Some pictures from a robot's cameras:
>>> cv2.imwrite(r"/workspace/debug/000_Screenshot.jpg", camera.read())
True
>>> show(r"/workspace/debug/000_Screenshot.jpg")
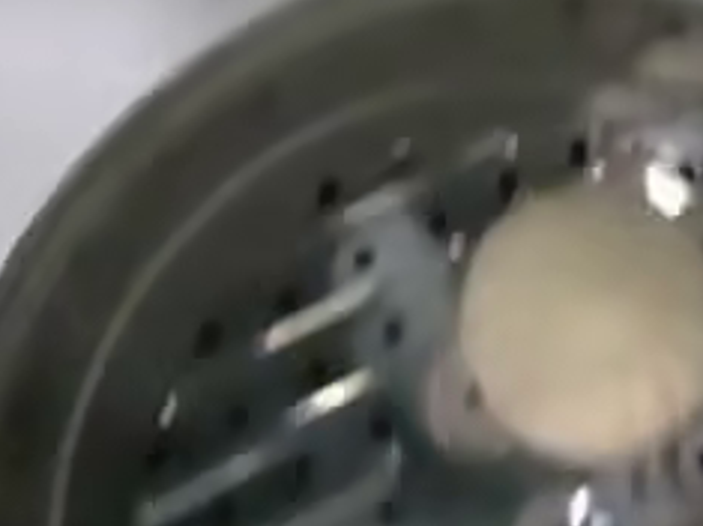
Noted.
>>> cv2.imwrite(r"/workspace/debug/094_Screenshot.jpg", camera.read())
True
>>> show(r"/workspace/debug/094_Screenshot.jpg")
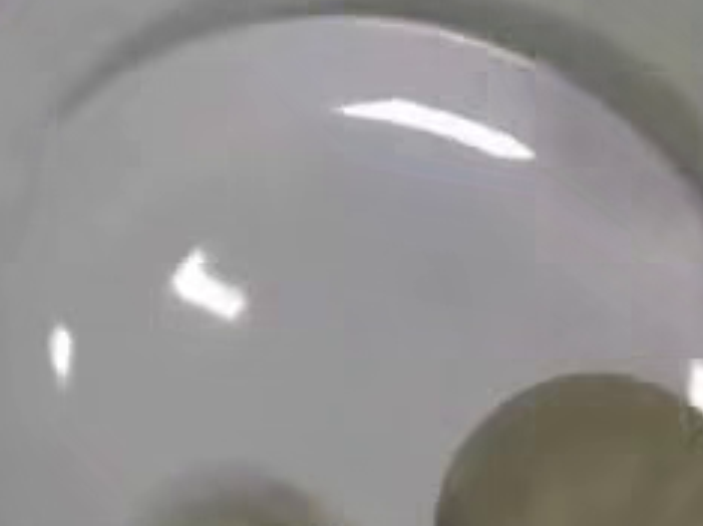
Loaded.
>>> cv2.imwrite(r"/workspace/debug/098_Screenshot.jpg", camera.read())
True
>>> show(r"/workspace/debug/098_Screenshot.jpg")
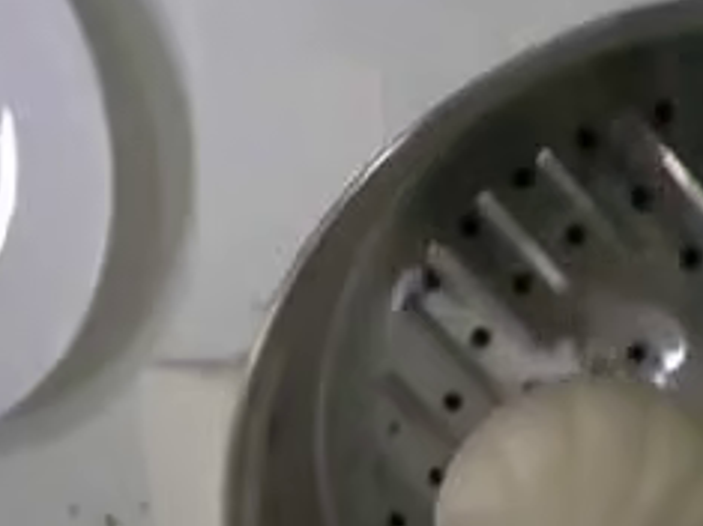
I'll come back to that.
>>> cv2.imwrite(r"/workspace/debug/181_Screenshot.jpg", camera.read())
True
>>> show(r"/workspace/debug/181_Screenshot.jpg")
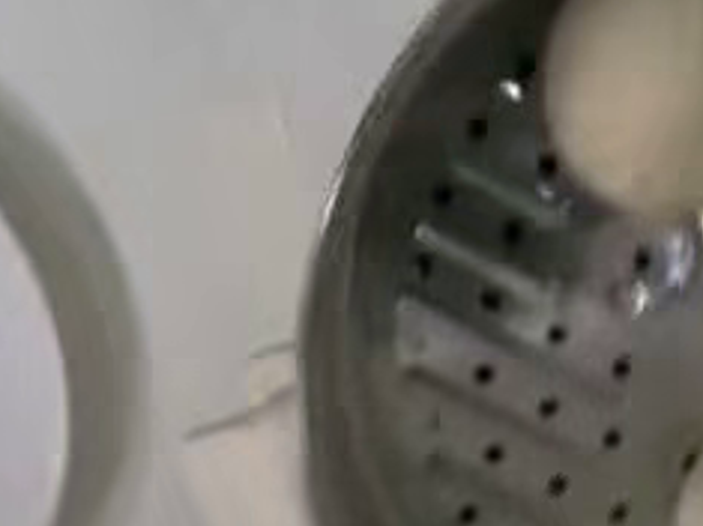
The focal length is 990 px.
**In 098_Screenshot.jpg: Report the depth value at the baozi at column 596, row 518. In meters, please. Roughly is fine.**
about 0.21 m

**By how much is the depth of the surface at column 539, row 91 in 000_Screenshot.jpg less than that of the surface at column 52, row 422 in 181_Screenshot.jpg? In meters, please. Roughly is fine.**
0.17 m

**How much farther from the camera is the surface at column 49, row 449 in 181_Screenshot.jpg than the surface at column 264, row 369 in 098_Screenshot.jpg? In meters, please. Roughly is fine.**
0.20 m

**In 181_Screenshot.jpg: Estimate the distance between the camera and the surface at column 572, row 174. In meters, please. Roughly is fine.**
about 0.31 m

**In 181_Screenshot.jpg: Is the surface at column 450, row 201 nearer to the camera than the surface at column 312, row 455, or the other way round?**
the surface at column 312, row 455

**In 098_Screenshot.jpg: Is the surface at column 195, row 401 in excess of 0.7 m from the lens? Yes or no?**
no

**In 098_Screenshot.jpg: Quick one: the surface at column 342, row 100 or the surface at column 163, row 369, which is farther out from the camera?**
the surface at column 342, row 100

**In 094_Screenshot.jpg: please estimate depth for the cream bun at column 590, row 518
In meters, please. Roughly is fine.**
about 0.21 m

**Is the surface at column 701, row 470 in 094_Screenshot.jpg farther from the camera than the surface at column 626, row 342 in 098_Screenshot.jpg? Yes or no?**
no

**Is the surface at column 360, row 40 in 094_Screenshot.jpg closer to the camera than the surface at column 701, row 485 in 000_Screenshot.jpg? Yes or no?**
no

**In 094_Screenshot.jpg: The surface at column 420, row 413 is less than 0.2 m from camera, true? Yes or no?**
no

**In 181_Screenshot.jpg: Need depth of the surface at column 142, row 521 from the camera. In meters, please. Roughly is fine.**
about 0.50 m

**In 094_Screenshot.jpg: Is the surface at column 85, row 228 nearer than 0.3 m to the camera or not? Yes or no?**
no

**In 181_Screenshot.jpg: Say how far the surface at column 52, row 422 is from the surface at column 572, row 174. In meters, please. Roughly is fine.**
about 0.27 m

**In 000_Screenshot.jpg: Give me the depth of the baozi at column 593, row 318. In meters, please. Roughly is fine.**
about 0.25 m

